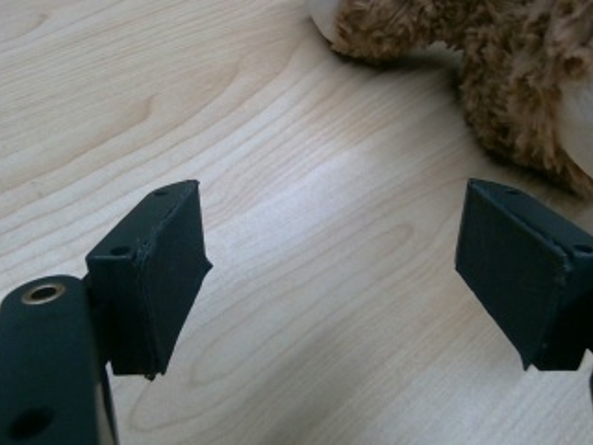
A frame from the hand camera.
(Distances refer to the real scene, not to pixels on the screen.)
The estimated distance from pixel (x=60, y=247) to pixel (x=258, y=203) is 80 millimeters.
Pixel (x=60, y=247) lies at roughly 159 millimeters from the camera.
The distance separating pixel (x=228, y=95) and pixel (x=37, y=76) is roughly 99 millimeters.
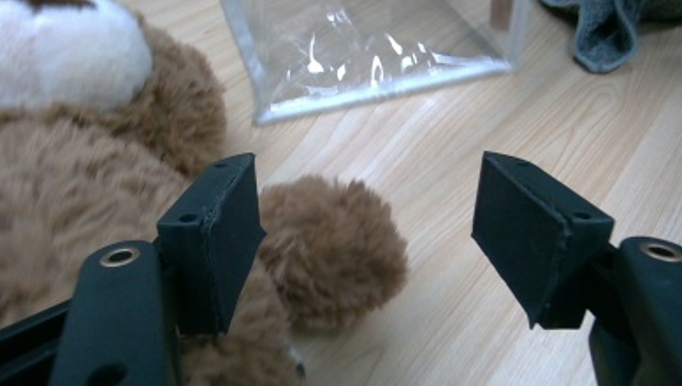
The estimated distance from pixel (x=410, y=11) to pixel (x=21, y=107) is 325 millimeters.
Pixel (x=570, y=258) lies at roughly 73 millimeters from the camera.
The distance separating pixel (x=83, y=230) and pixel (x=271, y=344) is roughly 59 millimeters.
